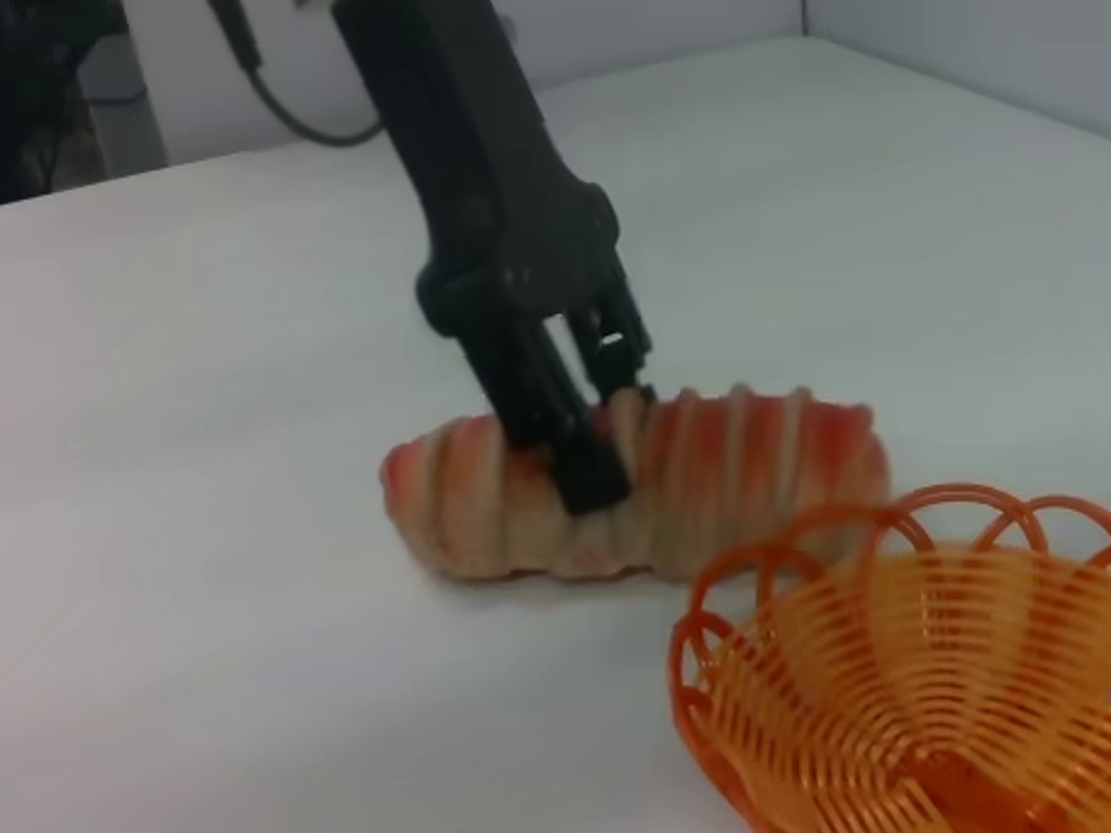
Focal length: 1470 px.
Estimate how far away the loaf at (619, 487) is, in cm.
41.9
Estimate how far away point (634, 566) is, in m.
0.426
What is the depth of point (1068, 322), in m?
0.546
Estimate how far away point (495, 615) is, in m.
0.413
